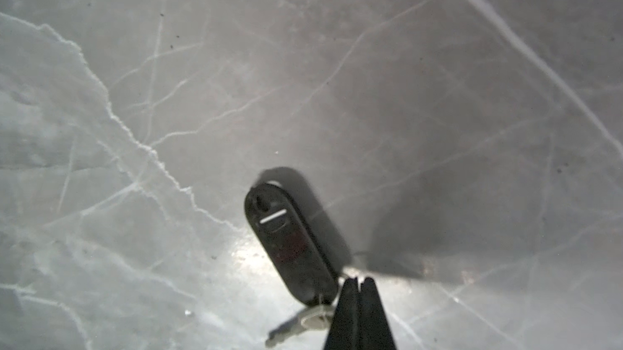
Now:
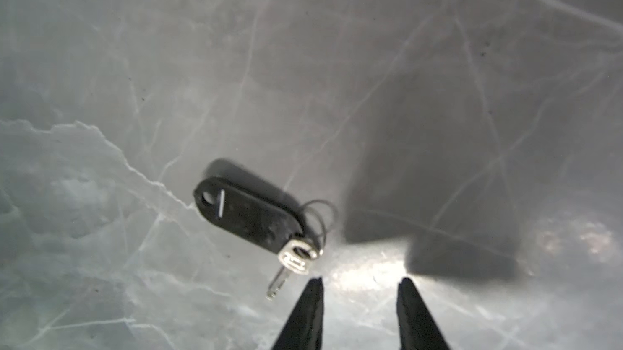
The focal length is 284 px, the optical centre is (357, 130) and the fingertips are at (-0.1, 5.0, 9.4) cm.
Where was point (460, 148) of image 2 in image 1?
[506, 237]
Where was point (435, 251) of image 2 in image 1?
[446, 315]
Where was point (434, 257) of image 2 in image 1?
[442, 320]
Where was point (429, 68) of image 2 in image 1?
[511, 162]
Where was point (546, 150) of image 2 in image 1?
[571, 263]
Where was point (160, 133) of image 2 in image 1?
[178, 95]
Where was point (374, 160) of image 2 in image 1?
[426, 220]
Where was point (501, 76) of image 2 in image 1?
[564, 194]
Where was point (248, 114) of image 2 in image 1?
[309, 123]
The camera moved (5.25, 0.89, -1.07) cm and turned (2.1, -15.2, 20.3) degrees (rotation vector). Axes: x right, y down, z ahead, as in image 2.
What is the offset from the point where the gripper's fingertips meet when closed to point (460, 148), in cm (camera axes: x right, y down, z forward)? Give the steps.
Match in image 1: (506, 237)
Lens distortion: small
With the camera's turn undone = (506, 237) rotated by (-2.1, 15.2, -20.3) degrees = (663, 187)
Parallax in x = 663 - 460 = 203 px
Pixels from centre = 663 - 357 = 306 px
Depth = (focal length · move right - pixels from centre · move ahead) / parallax = (284 · 5.25 - 306 · (-1.07)) / 203 = (1491 - (-327.42)) / 203 = 1818.42 / 203 = 9.0 cm
Right of the camera = (x - centre x) · depth / focal length = (460 - 357) · 9.0 / 284 = 3.3 cm
Down from the camera = (y - centre y) · depth / focal length = (148 - 130) · 9.0 / 284 = 0.6 cm
From the fingertips = (right, down, depth) - fingertips = (3.3, 0.6, 9.0) - (-0.1, 5.0, 9.4) = (3.4, -4.4, -0.4) cm
Would the fingertips close on that exact spot? no
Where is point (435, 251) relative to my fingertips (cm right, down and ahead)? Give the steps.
Match in image 1: (446, 315)
Lens distortion: small
With the camera's turn undone = (446, 315) rotated by (-2.1, 15.2, -20.3) degrees = (618, 297)
Parallax in x = 618 - 435 = 183 px
Pixels from centre = 618 - 357 = 261 px
Depth = (focal length · move right - pixels from centre · move ahead) / parallax = (284 · 5.25 - 261 · (-1.07)) / 183 = (1491 - (-279.27)) / 183 = 1770.27 / 183 = 9.7 cm
Right of the camera ≈ 2.6 cm
Down from the camera ≈ 3.9 cm
From the fingertips = (right, down, depth) - fingertips = (2.6, 3.9, 9.7) - (-0.1, 5.0, 9.4) = (2.7, -1.1, 0.3) cm
Would the fingertips close on that exact spot? maybe
